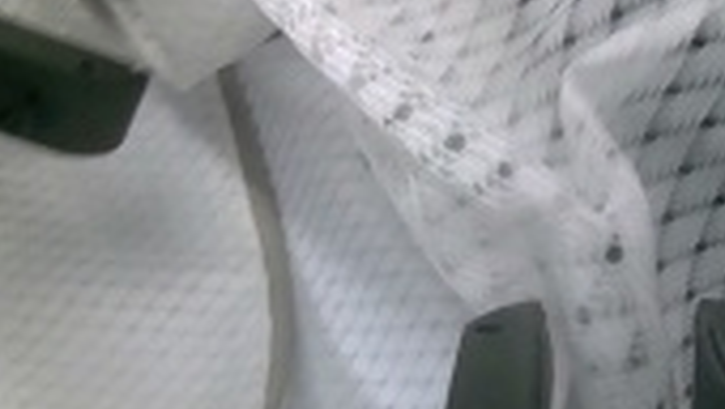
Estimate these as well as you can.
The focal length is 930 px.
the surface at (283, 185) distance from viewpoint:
10.0 inches
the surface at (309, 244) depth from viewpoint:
9.6 inches
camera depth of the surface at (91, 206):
11.1 inches
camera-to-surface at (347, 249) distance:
9.3 inches
